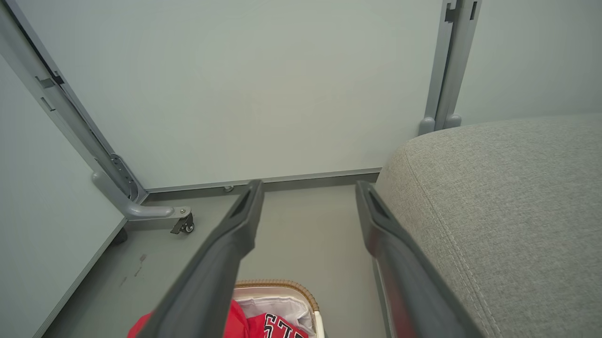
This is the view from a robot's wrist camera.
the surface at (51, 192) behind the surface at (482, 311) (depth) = 33 centimetres.
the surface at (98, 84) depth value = 59 centimetres.
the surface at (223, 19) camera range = 50 centimetres.
